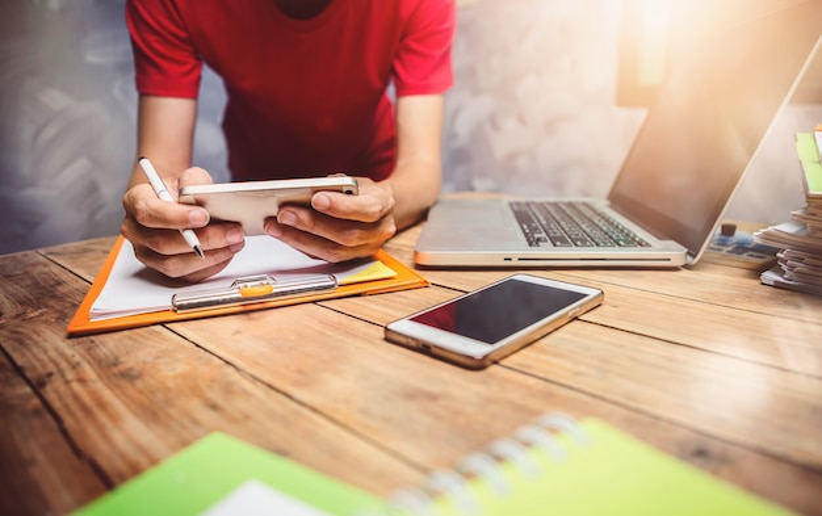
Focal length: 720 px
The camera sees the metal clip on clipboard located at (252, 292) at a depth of 0.50 meters.
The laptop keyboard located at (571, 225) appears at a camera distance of 0.65 meters.
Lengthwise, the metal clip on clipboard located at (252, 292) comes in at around 0.11 meters.
